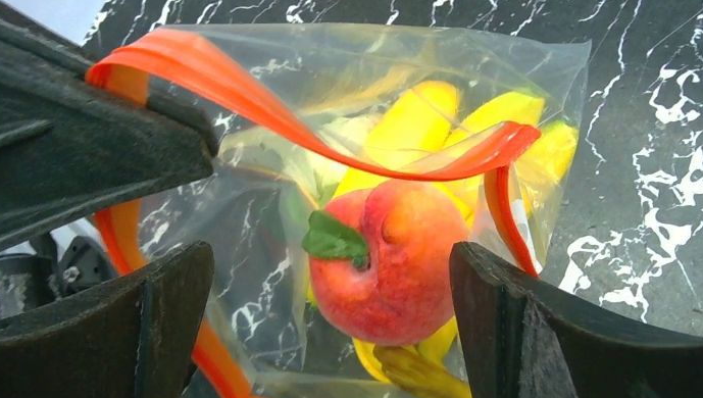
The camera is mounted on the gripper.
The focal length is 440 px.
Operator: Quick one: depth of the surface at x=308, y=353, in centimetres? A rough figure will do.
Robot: That's 35 centimetres.
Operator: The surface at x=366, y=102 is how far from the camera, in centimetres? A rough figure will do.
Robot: About 37 centimetres.
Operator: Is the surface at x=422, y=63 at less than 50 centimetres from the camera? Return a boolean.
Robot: true
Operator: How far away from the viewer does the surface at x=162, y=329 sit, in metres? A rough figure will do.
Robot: Looks like 0.11 metres.
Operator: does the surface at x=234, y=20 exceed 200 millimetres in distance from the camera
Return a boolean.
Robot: true
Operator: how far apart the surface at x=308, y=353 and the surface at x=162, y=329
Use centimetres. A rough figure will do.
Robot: Roughly 26 centimetres.
